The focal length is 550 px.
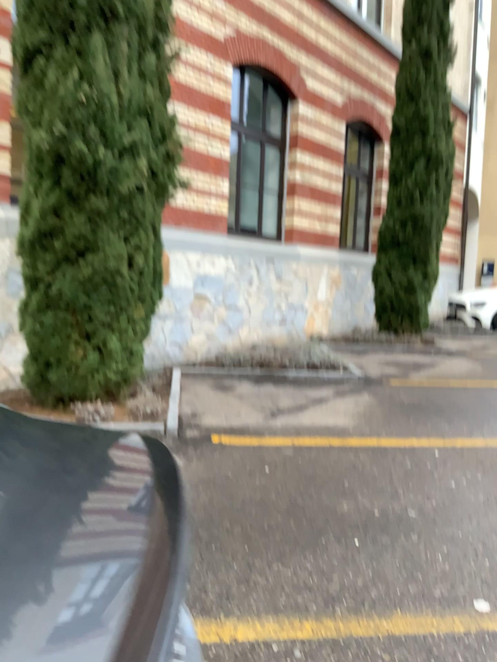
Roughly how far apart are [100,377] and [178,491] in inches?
147

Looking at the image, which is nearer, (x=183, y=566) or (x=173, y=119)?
(x=183, y=566)

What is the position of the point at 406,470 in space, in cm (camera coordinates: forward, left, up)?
(373, -107, -99)

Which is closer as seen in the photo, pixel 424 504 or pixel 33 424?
pixel 33 424

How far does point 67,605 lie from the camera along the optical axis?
634 mm

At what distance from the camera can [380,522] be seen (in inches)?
117

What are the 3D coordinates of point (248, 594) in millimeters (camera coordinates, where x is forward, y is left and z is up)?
(2311, -4, -1130)

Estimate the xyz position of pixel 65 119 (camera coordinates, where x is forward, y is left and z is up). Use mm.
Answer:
(4129, 1360, 1525)

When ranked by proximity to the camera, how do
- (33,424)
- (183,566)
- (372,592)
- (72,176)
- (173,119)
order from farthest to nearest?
(173,119)
(72,176)
(372,592)
(33,424)
(183,566)

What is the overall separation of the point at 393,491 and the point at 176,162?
321cm

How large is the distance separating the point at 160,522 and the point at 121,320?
389cm

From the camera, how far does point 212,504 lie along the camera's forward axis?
10.3 ft

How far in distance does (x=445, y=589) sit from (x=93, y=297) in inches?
125

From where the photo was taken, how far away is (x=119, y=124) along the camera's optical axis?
421 cm

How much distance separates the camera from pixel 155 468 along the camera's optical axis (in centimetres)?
101

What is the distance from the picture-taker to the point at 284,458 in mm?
3908

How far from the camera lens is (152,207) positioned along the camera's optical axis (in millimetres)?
4617

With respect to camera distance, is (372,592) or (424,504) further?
(424,504)

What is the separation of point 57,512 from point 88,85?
397cm

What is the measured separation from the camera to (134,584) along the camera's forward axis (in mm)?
652

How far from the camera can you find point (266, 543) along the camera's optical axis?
8.95 feet

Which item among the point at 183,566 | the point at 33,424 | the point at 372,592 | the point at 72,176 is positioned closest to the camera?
the point at 183,566

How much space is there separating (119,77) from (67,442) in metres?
3.83
